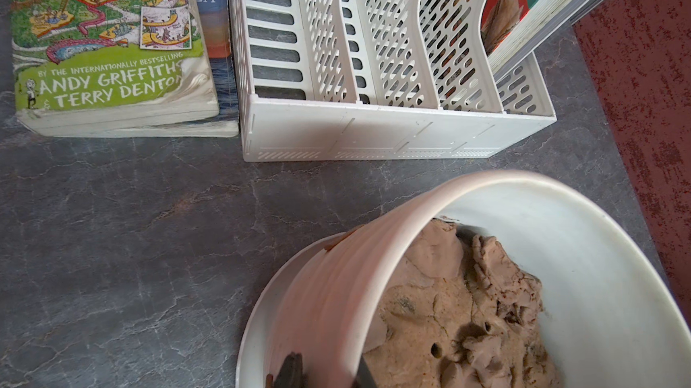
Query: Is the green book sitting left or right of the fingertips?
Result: Left
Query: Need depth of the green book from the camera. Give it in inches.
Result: 8 in
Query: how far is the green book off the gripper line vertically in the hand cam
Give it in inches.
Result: 4 in up
